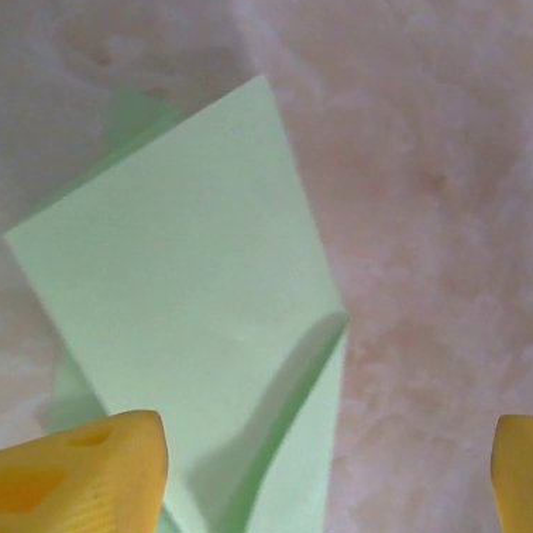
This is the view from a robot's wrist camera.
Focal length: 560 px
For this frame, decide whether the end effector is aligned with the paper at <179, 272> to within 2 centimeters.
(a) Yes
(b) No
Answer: b
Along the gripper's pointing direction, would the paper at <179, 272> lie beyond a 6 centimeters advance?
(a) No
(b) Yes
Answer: b
